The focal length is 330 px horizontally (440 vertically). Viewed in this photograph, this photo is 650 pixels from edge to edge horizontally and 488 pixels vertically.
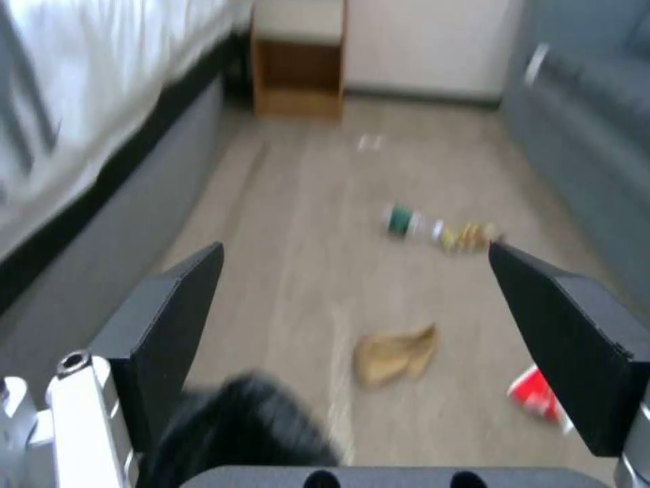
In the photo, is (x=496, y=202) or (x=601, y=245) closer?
(x=601, y=245)

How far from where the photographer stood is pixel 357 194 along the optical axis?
1.143 m

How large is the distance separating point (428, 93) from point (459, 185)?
0.702m

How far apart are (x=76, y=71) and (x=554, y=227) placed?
1.265 meters

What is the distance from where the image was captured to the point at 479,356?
721mm

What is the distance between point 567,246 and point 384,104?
1.022m

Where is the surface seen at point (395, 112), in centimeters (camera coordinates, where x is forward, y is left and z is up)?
(166.3, -34.5, 50.7)

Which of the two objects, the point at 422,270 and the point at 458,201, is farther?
the point at 458,201

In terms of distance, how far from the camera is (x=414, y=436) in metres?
0.597

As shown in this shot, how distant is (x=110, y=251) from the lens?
70.5 cm

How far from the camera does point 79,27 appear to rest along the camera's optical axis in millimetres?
521

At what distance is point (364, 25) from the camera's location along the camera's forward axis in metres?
1.642

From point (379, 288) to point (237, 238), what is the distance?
413 mm

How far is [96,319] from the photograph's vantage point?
69.4 centimetres

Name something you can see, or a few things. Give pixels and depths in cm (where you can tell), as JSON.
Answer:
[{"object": "clear bottle", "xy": [403, 221]}, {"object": "gold wrapper", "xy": [468, 236], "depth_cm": 98.1}, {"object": "red-and-white wrapper", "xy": [534, 399], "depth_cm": 63.7}, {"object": "brown paper bag", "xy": [395, 352], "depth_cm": 67.7}, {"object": "black bag", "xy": [237, 428]}]

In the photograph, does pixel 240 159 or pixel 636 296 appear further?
pixel 240 159

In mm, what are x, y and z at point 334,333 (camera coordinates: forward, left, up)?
(744, -18, -143)

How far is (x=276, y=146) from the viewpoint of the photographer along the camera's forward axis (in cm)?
134.8
